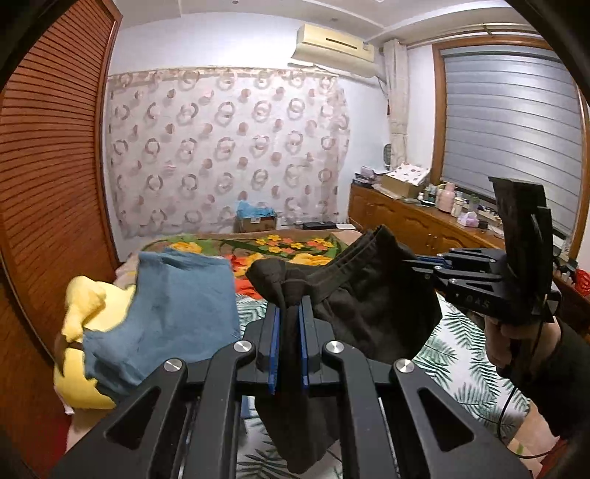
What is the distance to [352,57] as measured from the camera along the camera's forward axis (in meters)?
1.458

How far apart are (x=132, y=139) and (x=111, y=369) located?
1.965 meters

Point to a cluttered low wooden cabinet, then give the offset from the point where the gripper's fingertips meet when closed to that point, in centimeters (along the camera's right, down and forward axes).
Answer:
(401, 217), offset (86.8, -27.1, 147.7)

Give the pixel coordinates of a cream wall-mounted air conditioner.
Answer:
(333, 46)

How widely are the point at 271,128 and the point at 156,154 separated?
3.228ft

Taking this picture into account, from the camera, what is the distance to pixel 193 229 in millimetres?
1880

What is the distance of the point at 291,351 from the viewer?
101 millimetres

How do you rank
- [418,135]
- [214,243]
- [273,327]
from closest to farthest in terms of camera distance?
[273,327]
[214,243]
[418,135]

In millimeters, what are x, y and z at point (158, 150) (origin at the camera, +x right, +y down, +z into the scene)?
(-1063, -798, 1509)

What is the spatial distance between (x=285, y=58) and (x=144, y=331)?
2.167m

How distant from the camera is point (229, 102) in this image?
1541 mm

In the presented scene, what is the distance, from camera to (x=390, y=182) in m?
1.733

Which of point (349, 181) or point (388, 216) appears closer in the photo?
point (388, 216)

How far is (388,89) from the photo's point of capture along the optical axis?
65.78 inches

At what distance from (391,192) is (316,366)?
192.7 centimetres

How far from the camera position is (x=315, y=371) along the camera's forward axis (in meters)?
0.067

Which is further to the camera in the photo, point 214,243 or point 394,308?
point 214,243

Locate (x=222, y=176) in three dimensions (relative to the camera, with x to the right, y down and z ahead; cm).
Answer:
(-55.7, -59.9, 178.6)

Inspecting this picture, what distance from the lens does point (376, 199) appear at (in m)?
1.855
